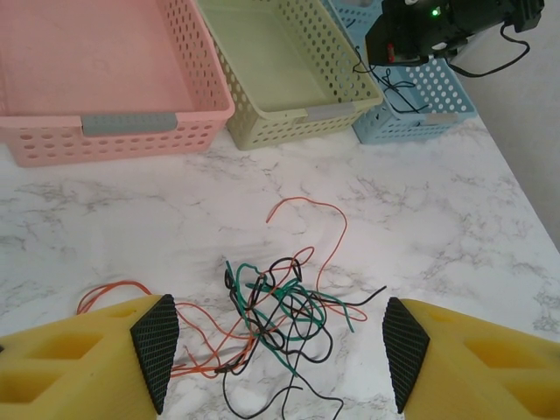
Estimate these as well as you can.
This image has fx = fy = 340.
Prompt: quick check: the pink basket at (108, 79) left or right of the tool tip
Response: Easy: left.

Prompt: gripper pushed 20 cm where it points... still short of the pink basket?
Response: Yes.

Prompt: What up/down adjustment of the end effector, in its own frame, centers it on the pink basket?
Response: 1.1 cm up relative to the gripper axis.

